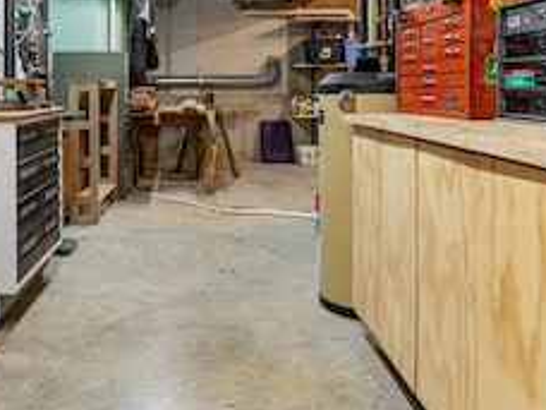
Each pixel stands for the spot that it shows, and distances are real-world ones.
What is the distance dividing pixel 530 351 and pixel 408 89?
1.15m

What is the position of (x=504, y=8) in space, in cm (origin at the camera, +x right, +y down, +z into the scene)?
(67, -60, 171)

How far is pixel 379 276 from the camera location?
7.11ft

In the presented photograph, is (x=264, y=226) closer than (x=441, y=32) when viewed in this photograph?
No

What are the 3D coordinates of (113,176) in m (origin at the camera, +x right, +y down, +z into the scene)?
(-1.49, -0.30, 5.16)

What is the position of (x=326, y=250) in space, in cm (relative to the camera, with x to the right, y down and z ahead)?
(21, 17, 275)

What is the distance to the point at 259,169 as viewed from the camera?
7333 millimetres

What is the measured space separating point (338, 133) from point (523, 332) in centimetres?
144

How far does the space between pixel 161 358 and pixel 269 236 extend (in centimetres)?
195

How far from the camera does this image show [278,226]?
444cm

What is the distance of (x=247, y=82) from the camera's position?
25.4 ft

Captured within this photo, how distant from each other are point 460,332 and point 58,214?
2386 mm

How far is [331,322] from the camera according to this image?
269 cm

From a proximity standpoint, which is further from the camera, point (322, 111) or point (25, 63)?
point (25, 63)

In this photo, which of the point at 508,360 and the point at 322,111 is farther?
the point at 322,111

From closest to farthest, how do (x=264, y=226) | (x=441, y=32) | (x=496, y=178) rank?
(x=496, y=178)
(x=441, y=32)
(x=264, y=226)

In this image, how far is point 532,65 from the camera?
5.37 feet

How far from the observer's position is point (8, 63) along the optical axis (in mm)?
4191

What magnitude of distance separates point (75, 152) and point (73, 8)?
98.0 inches

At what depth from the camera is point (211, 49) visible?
7680 mm

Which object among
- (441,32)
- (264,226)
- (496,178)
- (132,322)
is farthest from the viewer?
(264,226)

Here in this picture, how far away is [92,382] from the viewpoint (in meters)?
2.08

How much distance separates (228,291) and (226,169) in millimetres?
4281
